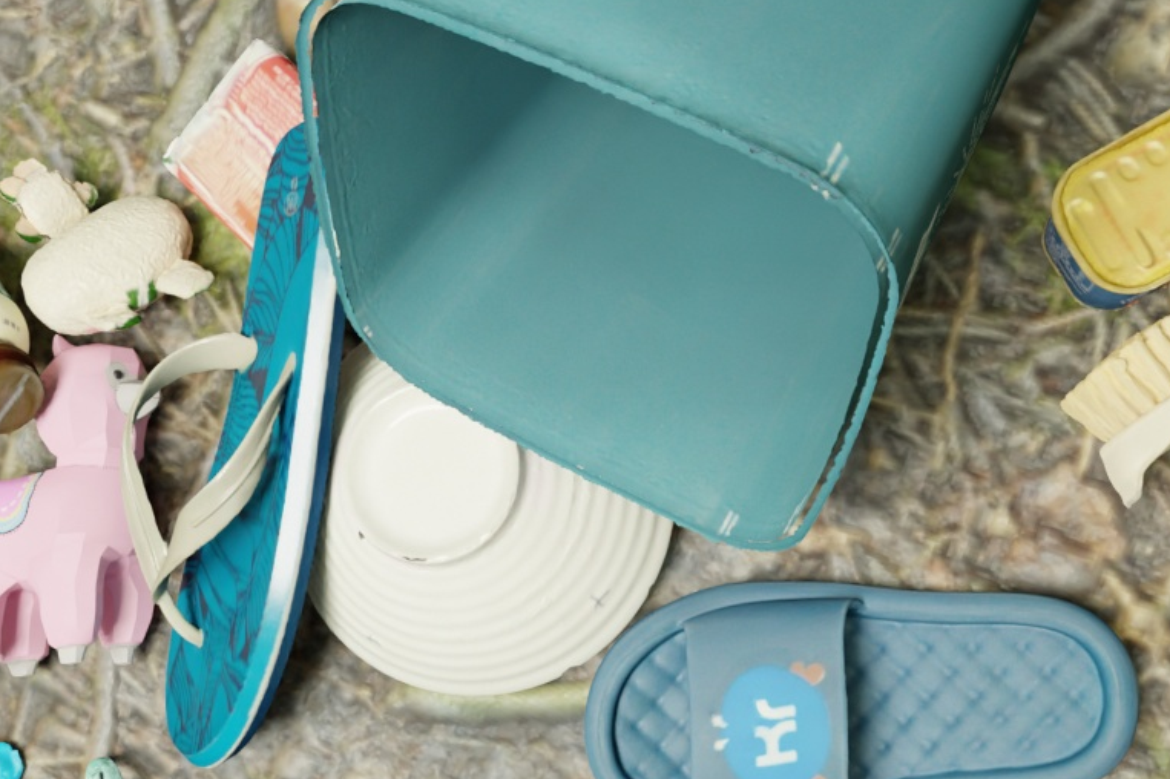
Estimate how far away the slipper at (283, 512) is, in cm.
60.4
